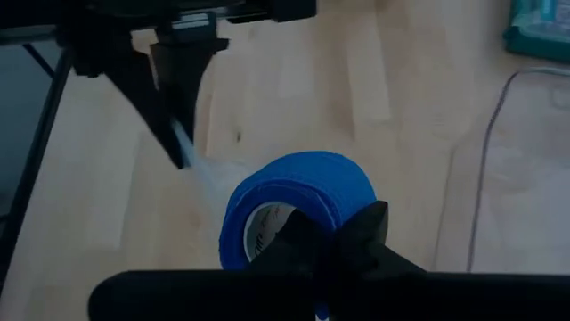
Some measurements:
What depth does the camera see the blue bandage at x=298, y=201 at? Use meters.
I'd say 0.09 m.

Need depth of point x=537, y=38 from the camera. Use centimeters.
The camera is 32 cm from point x=537, y=38.

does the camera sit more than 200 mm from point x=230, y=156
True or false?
True

